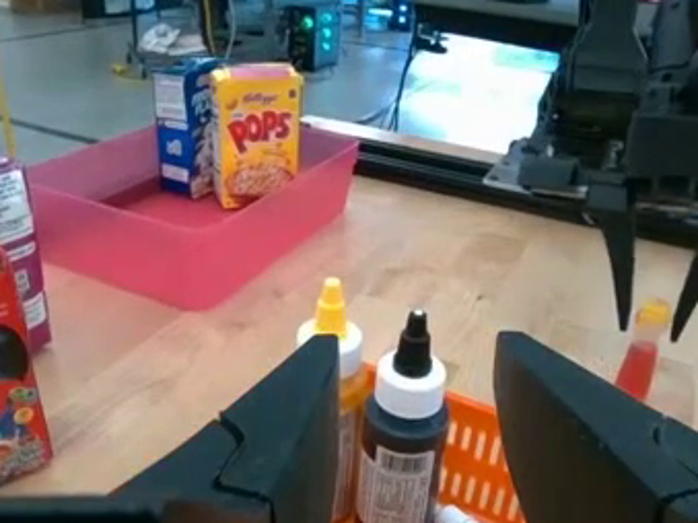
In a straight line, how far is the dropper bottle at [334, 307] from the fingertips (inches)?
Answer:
6.3 inches
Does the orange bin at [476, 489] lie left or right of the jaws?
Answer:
right
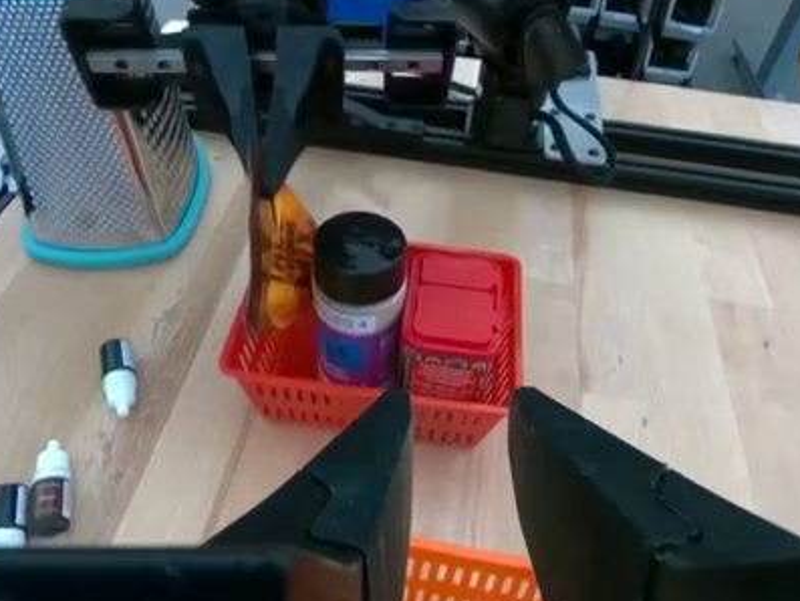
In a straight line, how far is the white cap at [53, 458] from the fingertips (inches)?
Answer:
11.6 inches
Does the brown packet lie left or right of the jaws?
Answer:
left
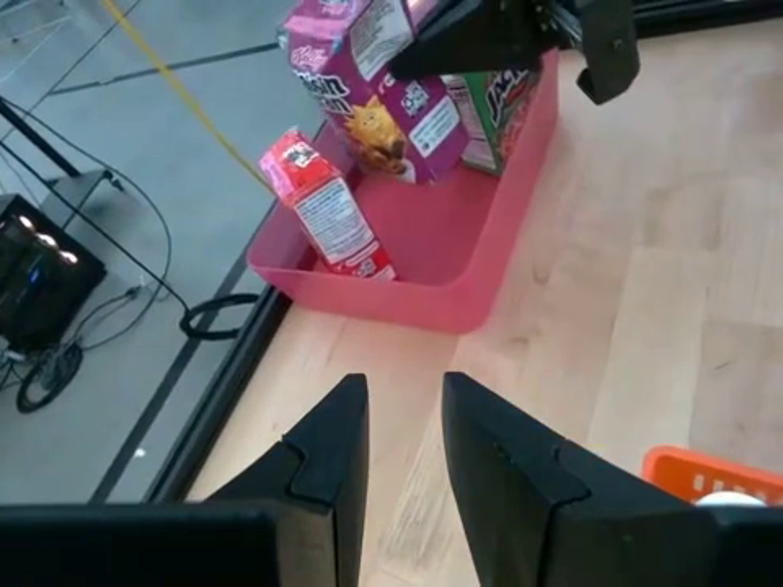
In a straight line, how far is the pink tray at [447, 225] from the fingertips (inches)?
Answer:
13.3 inches
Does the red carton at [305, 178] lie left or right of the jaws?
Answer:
left
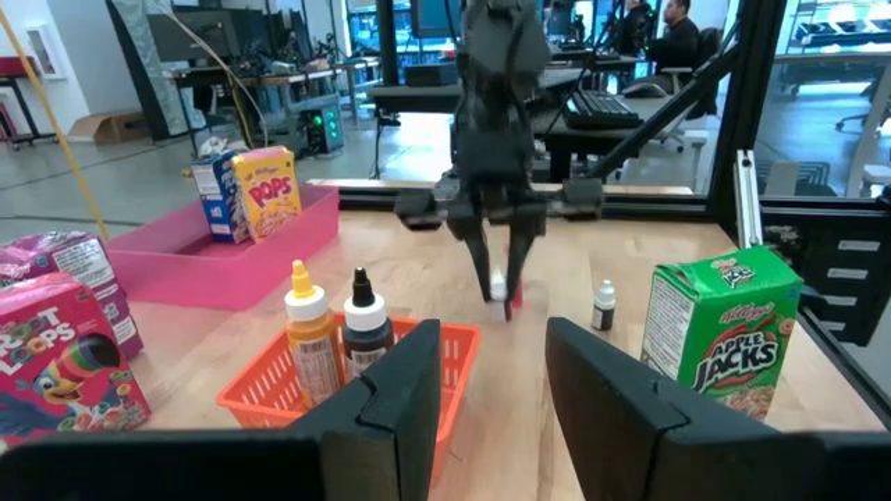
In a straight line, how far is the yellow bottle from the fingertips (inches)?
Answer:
9.0 inches
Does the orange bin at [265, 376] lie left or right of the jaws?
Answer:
left
